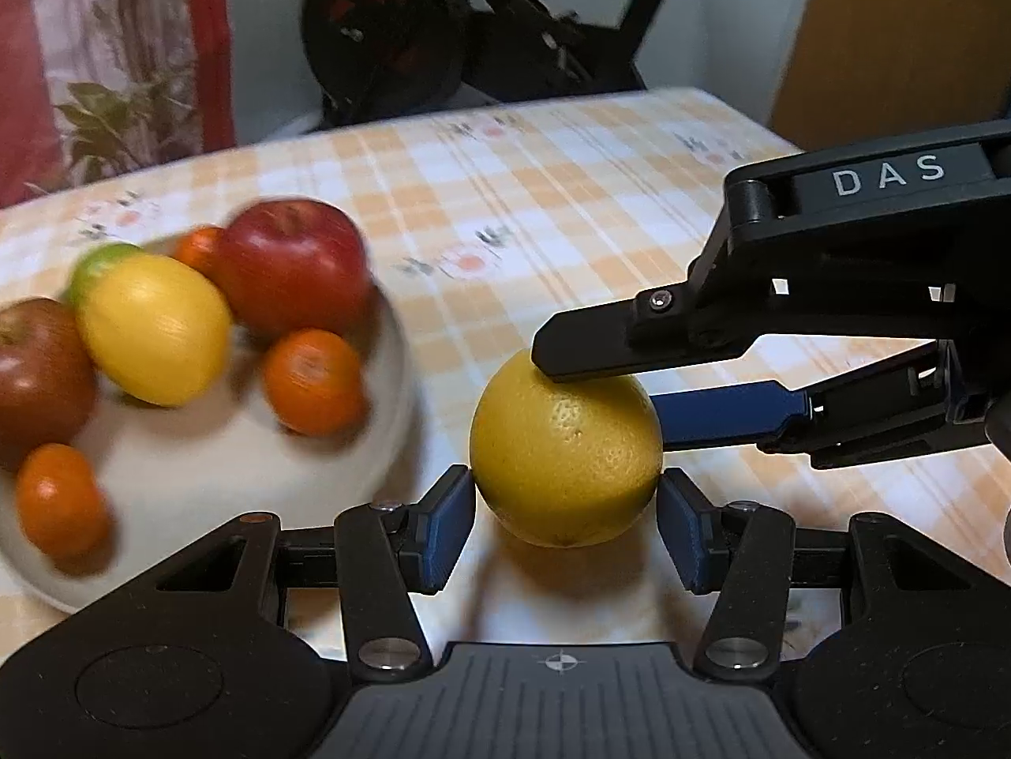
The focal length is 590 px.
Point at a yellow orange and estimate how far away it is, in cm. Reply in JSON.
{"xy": [566, 456], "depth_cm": 13.7}
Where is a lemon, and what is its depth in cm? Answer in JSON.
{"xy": [154, 328], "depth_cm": 17.1}
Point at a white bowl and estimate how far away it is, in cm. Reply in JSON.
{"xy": [180, 477], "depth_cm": 18.0}
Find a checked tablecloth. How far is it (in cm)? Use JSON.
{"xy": [542, 199], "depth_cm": 35.1}
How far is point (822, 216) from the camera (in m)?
0.09
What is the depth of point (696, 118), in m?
0.50
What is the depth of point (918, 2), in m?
0.56
